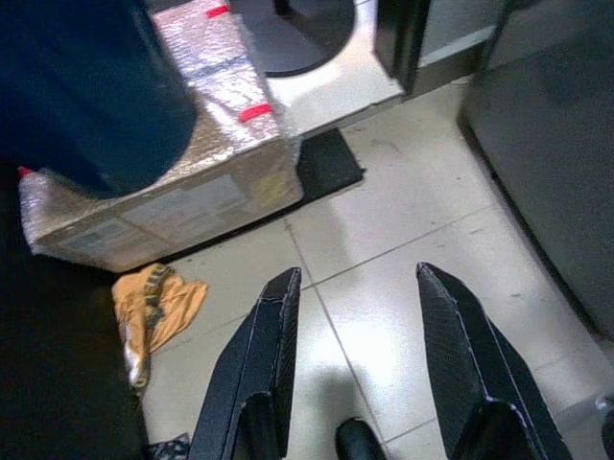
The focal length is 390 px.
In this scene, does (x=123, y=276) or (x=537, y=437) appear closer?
(x=537, y=437)

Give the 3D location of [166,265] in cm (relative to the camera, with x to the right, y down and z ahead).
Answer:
(-27.0, 6.8, 73.1)

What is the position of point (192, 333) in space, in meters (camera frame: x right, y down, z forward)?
(-0.217, 0.190, 0.715)

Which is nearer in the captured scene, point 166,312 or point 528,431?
point 528,431

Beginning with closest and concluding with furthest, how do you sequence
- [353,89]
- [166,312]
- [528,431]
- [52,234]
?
[528,431], [52,234], [166,312], [353,89]

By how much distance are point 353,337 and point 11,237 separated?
0.534 metres

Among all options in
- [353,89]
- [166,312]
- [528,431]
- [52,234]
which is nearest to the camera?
[528,431]

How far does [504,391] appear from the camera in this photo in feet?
0.223

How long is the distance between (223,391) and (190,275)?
28.22 inches

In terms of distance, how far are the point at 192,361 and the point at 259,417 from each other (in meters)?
0.689

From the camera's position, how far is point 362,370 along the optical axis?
66.9cm

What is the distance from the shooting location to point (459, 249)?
72.9 centimetres

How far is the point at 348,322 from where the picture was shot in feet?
2.294

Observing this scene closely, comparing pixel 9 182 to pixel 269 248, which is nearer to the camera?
pixel 9 182

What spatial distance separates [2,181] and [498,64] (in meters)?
0.749

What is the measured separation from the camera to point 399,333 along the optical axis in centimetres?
68.5

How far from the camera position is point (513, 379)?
7.0cm

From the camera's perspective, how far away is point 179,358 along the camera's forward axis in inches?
27.59

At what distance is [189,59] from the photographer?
1.939 feet

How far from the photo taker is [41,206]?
531 millimetres

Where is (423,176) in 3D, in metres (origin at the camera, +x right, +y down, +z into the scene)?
(0.228, -0.107, 0.786)

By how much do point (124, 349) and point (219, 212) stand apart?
295 millimetres

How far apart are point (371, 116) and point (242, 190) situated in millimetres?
381
